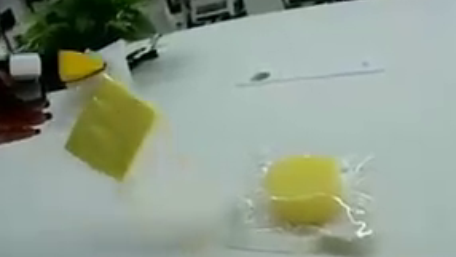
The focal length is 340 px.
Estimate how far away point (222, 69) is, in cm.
79.2
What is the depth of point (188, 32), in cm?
128.9
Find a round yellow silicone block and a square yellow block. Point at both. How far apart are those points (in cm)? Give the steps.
Round yellow silicone block: pixel (300, 184), depth ≈ 32.8 cm
Square yellow block: pixel (112, 128), depth ≈ 31.1 cm
Gap across the image ≈ 19.3 cm
Depth gap = 32.8 − 31.1 = 1.7 cm
Straight-line distance = √(gap across the image² + depth gap²) = √(19.3² + 1.7²) = 19.4 cm
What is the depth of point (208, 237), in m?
0.348
